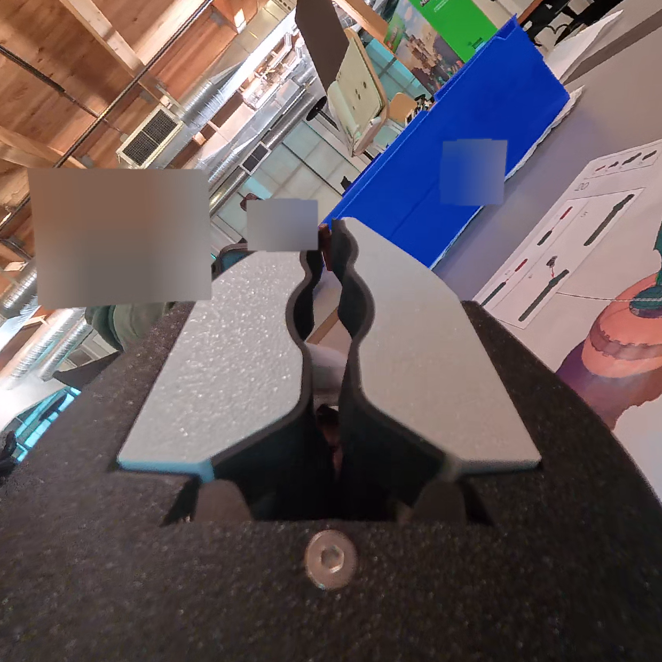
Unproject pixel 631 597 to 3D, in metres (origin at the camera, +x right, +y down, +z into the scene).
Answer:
(0.035, 0.030, 0.055)

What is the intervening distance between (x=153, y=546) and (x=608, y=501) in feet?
0.194

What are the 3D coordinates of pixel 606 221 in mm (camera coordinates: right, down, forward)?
(147, -60, 219)

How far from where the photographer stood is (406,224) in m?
0.401

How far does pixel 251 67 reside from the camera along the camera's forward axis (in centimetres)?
440.6

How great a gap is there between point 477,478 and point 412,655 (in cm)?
2.5

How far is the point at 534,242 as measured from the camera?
0.272 metres

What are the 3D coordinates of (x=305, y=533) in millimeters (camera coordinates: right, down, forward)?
(-3, 23, 57)

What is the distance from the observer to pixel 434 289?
3.82 inches

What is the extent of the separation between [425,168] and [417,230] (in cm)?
6.0

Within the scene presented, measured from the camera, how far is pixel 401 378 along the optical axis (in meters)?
0.078

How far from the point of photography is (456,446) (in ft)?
0.226

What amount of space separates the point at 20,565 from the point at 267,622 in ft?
0.104

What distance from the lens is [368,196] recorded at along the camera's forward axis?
385 millimetres

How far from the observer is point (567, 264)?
0.222 m

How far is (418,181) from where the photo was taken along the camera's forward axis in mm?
393
